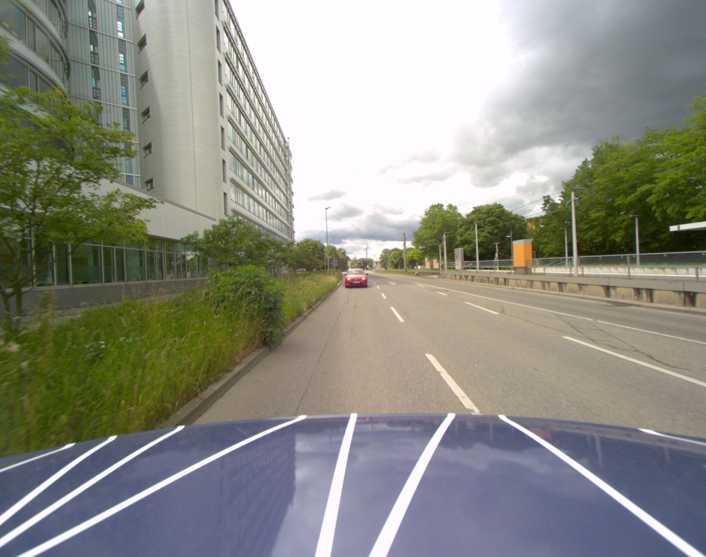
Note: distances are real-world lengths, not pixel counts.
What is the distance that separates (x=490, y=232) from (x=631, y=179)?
106 feet

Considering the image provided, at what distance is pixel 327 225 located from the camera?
107ft

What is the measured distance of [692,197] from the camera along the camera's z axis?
895 inches

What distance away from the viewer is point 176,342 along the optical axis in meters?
4.15

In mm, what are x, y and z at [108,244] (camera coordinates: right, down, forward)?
(-3375, -473, 3993)

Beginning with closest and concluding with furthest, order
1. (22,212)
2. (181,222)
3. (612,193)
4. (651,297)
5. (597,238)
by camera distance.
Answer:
(22,212) → (651,297) → (181,222) → (612,193) → (597,238)

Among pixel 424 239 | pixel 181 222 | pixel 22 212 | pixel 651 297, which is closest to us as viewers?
pixel 22 212

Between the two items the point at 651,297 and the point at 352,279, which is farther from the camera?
the point at 352,279

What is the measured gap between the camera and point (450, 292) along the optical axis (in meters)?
16.5

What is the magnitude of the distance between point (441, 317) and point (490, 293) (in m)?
7.89

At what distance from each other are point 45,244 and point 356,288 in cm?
1888

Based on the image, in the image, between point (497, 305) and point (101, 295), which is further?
point (101, 295)

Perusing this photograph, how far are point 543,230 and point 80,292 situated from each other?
56.7 metres

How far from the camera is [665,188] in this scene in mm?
24091

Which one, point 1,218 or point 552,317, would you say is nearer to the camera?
point 1,218

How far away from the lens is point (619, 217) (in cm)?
3128

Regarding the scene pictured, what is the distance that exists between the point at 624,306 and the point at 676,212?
24172 millimetres

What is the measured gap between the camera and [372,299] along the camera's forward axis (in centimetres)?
1435

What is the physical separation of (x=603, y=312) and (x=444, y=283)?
15.7m

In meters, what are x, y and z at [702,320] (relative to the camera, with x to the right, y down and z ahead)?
(9.33, 1.12, 7.69)

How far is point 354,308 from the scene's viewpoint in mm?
11614

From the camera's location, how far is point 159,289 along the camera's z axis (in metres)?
17.7

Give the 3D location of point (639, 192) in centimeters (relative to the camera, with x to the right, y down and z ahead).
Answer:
(2778, -837, 2758)
